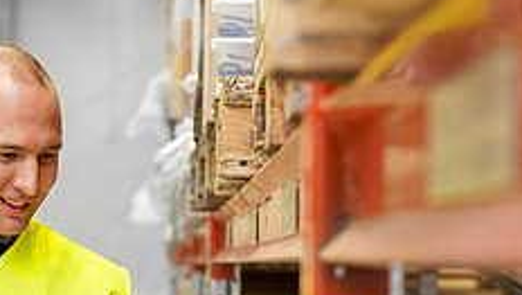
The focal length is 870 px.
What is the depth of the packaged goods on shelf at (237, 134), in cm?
185.6
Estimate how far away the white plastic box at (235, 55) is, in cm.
200.4
